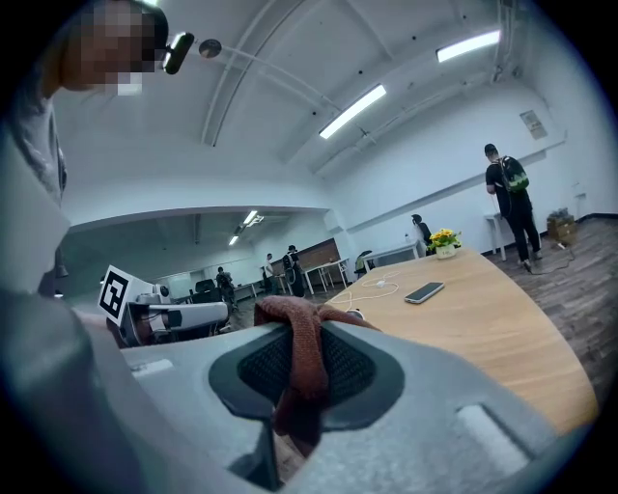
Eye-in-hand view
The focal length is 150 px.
How far back from the lens is point (245, 311)? Reply in plain English.
Answer:
The depth is 3.95 m.
Work out how far point (328, 203) is from point (280, 221). Reply in plain English.
Answer:
Roughly 2.32 m in a straight line.
what is distance of point (280, 221) to the camera
Reply in plain English.
Answer:
It's about 5.27 m away.
Which sits closer to the camera, point (328, 203) or point (294, 205), in this frame? Reply in plain English.
Answer:
Point (294, 205), it seems.
What's the distance between point (245, 311) and point (294, 205)? Reply in plain English.
Answer:
Looks like 3.39 m.
Which lies at a shorter distance from the camera: point (372, 130) or point (391, 285)? Reply in plain English.
Answer:
Point (391, 285) sits closer.
Where along the depth axis is point (402, 166), counting from the camera? Reply in plain English.
Answer:
The depth is 2.52 m.
